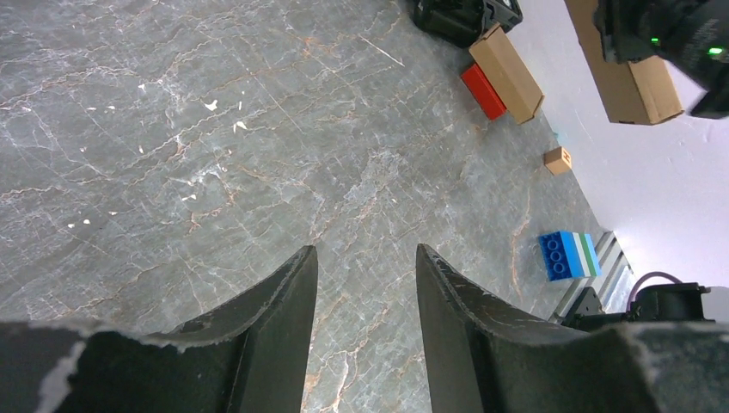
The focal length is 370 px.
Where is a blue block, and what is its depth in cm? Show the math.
Location: (568, 249)
Endpoints: (564, 232), (575, 278)
Size in the image = sqrt((575 - 564)^2 + (278 - 232)^2) = 47 px
Real size ≈ 6.3 cm
Distance from the camera = focal length * real size / size in the image = 370 * 6.3 / 47 = 49.6 cm
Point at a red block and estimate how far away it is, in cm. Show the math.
Location: (474, 77)
Endpoints: (468, 69), (499, 115)
Size in the image = sqrt((499 - 468)^2 + (115 - 69)^2) = 55 px
Real size ≈ 7.9 cm
Distance from the camera = focal length * real size / size in the image = 370 * 7.9 / 55 = 53.1 cm
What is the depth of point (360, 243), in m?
0.327
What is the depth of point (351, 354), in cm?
28.8
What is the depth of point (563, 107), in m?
0.701
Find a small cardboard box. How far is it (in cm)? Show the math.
Location: (492, 51)
Endpoints: (483, 36), (535, 115)
Size in the image = sqrt((535 - 483)^2 + (115 - 36)^2) = 95 px
Real size ≈ 13.1 cm
Distance from the camera = focal length * real size / size in the image = 370 * 13.1 / 95 = 51.0 cm
